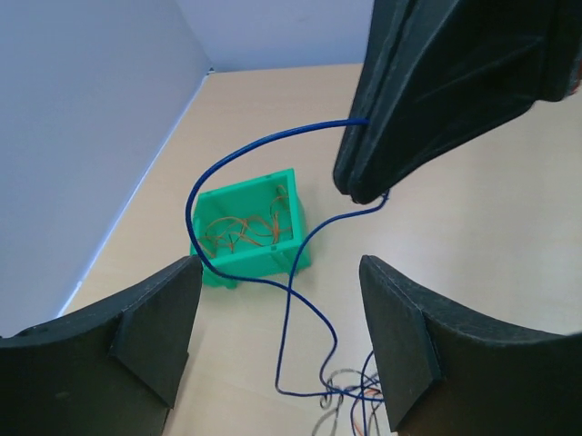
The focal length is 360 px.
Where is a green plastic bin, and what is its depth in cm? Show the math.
Pixel: (257, 197)
Endpoints: (239, 182), (262, 276)
Apparent span = √((262 − 239)² + (276 − 182)²) = 97 px
True span ≈ 13.1 cm
Depth = focal length × true span / apparent span = 360 × 13.1 / 97 = 48.6 cm
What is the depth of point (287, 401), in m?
0.40
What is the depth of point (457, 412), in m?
0.07
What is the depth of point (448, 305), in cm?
9.0
